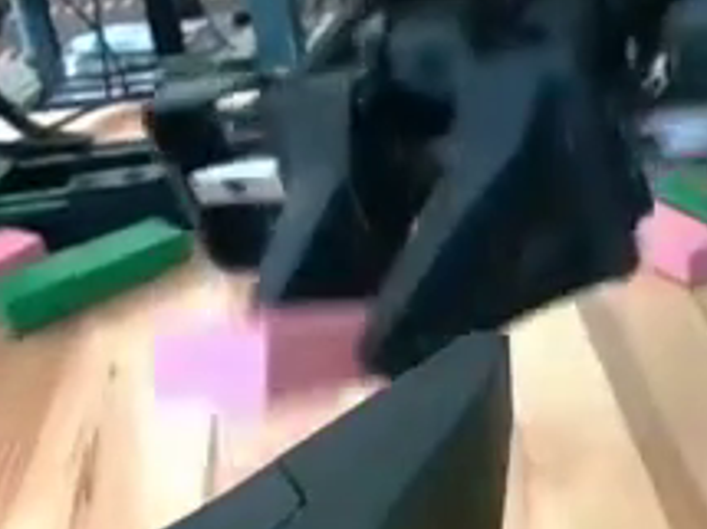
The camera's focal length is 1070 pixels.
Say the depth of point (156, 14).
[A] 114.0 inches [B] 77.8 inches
A
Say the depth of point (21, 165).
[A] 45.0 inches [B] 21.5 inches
B
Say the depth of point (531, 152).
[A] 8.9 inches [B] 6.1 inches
A
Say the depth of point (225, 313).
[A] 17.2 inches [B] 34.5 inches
A
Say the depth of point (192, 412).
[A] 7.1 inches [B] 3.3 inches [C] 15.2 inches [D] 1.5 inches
C
